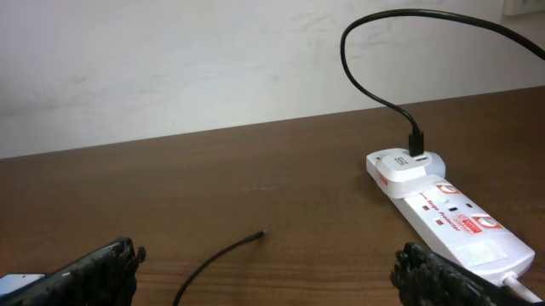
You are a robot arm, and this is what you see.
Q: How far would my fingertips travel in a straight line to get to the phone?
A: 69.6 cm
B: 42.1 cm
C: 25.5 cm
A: B: 42.1 cm
